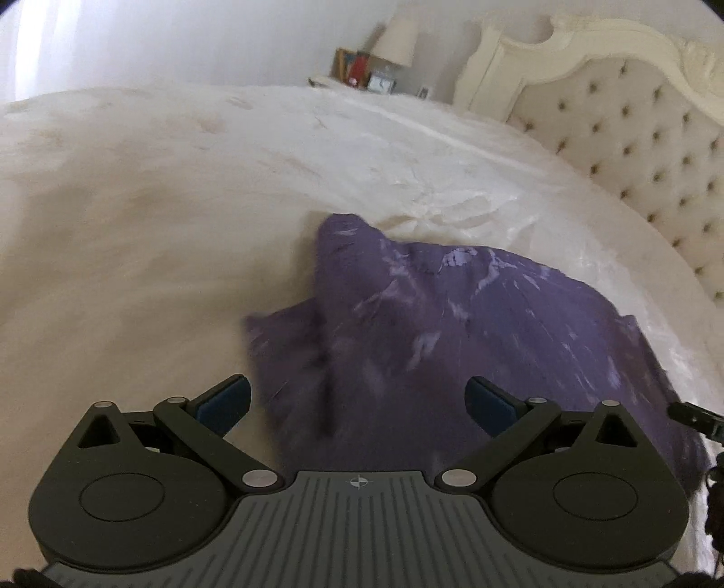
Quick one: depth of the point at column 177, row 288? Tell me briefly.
It's roughly 19.3 cm from the lens.

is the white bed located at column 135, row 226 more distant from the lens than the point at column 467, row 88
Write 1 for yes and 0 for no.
0

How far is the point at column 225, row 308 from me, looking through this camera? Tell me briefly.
19.9 cm from the camera.

